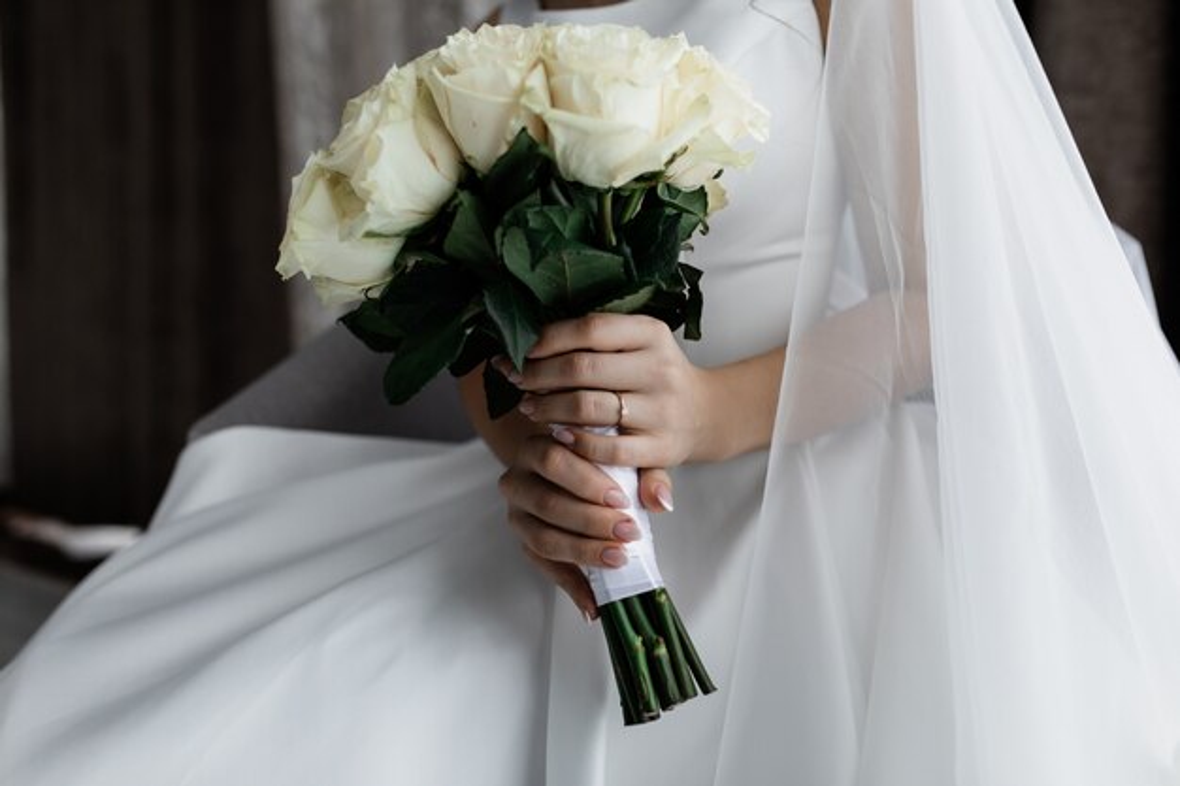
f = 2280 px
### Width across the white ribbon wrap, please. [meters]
0.040

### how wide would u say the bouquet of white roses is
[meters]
0.246

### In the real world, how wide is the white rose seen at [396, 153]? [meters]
0.080

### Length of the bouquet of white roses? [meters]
0.353

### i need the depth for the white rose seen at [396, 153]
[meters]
1.118

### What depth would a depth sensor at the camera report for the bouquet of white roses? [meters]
1.108

